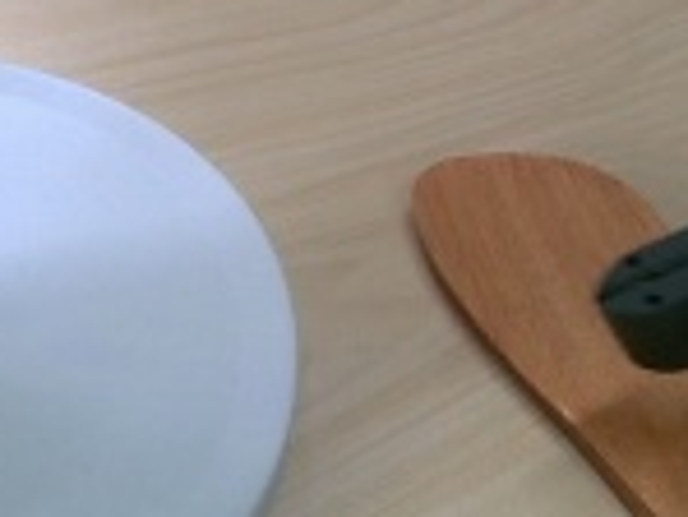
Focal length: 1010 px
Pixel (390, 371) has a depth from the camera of 25.3 cm.
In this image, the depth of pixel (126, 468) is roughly 20.4 cm.
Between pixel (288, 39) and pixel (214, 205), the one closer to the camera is pixel (214, 205).
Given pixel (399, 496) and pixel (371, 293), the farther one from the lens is pixel (371, 293).
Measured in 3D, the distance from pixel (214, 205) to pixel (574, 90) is 16.5 cm.
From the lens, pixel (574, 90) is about 37.3 cm away.
